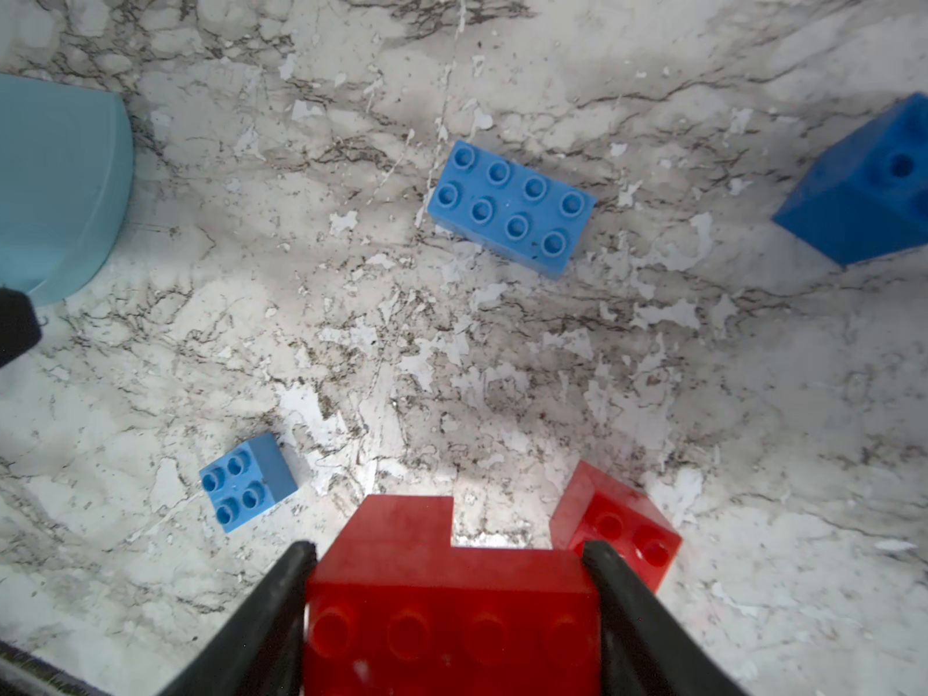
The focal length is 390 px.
Q: how far are the fingertips from the red oblong lego brick near (446, 602)? -> roughly 2.9 cm
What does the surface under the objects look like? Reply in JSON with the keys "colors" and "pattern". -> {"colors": ["white", "grey"], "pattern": "marbled"}
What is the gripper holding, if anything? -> Red toy bricks
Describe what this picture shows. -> A gripper holds red toy bricks above a marbled surface with blue bricks, another red brick and part of a light blue object on it.
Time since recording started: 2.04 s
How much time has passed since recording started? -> 2.04 seconds have passed since recording started.
